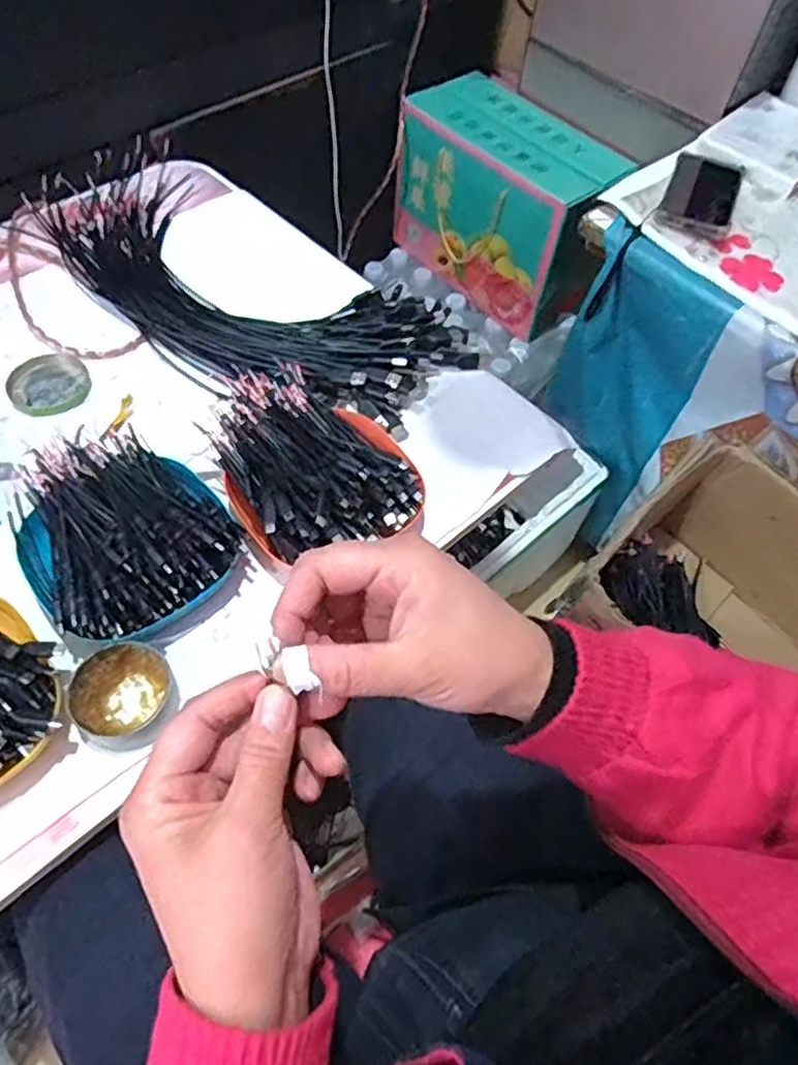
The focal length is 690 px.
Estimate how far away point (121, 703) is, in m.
0.44
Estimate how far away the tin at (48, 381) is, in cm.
60.2
